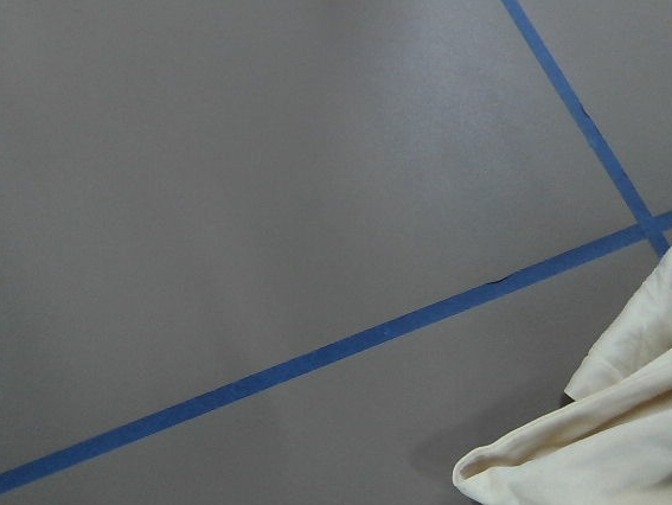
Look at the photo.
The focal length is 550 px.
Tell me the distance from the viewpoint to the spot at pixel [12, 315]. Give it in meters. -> 0.322
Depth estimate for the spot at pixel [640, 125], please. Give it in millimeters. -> 338
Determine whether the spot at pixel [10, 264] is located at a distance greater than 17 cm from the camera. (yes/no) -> yes
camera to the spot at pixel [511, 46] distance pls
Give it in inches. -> 14.1
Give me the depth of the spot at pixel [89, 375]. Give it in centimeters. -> 30.9
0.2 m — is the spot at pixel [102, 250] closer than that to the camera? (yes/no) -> no
